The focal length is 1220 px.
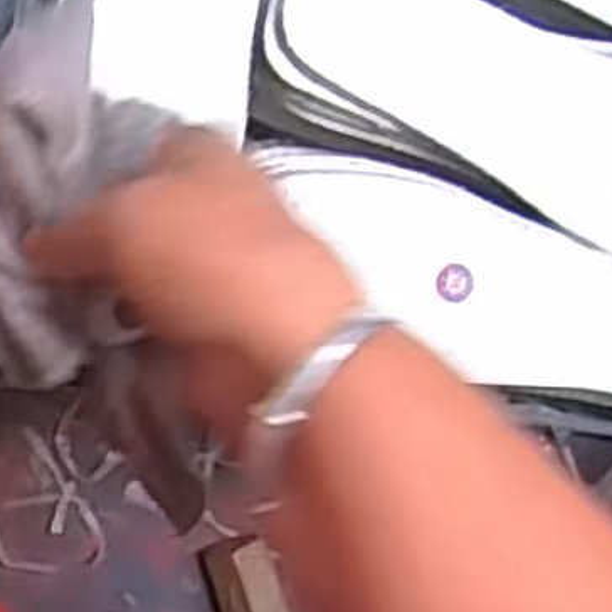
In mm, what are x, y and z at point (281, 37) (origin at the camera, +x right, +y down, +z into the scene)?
(-9, -99, 464)

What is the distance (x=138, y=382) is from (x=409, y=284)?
0.453ft

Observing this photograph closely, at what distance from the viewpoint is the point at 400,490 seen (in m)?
0.283

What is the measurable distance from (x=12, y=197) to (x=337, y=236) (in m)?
0.135

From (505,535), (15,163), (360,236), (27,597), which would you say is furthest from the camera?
(27,597)

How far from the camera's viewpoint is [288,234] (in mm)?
321

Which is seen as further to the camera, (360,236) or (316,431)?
(360,236)

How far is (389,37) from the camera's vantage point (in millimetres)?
474

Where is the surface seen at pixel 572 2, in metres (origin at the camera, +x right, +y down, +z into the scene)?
(0.105, -0.119, 0.491)

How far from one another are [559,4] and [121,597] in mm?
405

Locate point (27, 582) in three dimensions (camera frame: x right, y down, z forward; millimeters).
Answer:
(-159, 158, 688)

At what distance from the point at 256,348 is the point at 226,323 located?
0.033ft

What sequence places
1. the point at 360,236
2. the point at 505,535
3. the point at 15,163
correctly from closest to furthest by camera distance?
the point at 505,535, the point at 15,163, the point at 360,236

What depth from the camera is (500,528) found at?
281 mm

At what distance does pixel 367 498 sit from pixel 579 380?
0.210 metres

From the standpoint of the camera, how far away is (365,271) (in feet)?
1.492

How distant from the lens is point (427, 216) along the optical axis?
18.19 inches

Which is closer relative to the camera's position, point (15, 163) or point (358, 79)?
point (15, 163)

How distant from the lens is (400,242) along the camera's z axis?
459 millimetres

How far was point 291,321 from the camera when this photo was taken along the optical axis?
308mm

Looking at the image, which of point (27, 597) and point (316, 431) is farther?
point (27, 597)

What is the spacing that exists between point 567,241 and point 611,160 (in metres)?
0.038

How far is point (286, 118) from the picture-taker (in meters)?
0.480
